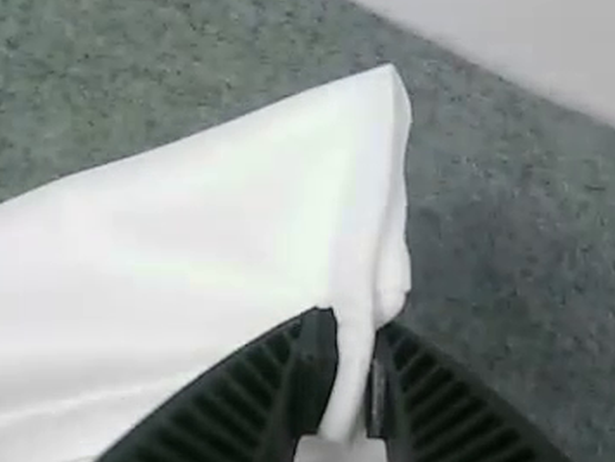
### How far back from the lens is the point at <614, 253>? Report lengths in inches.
It's about 14.7 in away.

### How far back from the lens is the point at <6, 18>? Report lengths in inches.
It's about 14.4 in away.

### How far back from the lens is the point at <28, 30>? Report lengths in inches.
It's about 14.4 in away.

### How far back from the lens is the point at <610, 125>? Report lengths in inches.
It's about 16.0 in away.

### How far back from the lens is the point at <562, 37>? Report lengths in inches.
It's about 14.8 in away.

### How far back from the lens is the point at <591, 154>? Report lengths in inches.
It's about 15.4 in away.

